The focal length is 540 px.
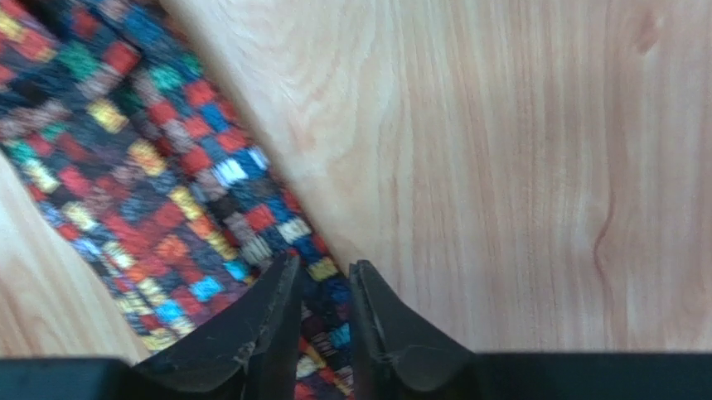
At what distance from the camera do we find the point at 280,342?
0.306ft

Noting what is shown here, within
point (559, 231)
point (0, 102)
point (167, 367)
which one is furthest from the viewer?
point (559, 231)

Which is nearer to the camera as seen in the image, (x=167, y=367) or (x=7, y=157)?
(x=167, y=367)

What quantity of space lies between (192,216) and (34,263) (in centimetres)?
5.6

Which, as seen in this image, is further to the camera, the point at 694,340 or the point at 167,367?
the point at 694,340

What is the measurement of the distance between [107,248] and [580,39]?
138mm

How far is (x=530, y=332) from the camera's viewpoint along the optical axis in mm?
166

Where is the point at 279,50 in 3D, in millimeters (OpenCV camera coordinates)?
(-20, -38, 135)

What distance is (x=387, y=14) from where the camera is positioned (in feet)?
0.43

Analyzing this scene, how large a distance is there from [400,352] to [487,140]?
8.0 cm

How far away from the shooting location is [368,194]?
5.88 inches

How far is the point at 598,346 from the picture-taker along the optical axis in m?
0.17

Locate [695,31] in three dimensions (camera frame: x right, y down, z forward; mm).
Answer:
(82, -41, 135)

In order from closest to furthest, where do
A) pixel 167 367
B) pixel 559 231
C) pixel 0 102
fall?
pixel 167 367
pixel 0 102
pixel 559 231

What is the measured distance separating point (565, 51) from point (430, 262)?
2.62 inches

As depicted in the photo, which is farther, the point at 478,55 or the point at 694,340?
the point at 694,340

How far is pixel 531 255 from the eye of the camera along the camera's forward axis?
0.16 m

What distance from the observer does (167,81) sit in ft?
0.44

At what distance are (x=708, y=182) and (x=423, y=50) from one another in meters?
0.09

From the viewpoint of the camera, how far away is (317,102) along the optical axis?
0.14 meters

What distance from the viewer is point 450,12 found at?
5.23 inches

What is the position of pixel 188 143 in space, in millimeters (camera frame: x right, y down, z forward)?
(-45, -15, 141)

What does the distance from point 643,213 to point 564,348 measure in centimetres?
4.8
